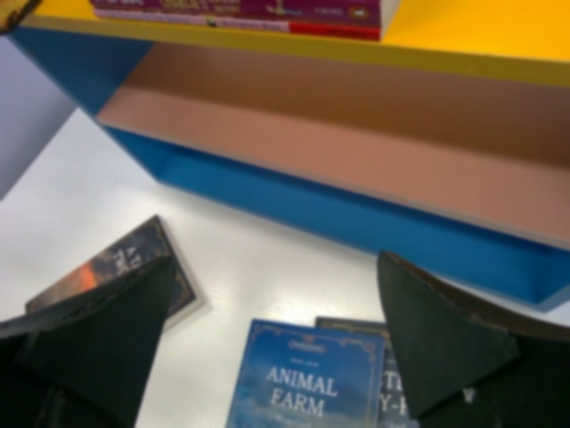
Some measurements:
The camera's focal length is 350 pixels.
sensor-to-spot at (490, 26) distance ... 0.146 m
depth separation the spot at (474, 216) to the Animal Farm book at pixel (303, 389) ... 0.080 m
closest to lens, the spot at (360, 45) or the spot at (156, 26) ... The spot at (360, 45)
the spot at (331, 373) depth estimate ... 0.322 m
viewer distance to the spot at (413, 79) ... 0.309 m
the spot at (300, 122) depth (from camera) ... 0.320 m
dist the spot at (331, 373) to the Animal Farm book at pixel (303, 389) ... 0.031 m
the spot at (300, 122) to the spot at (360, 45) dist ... 0.159 m
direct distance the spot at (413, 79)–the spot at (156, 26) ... 0.215 m
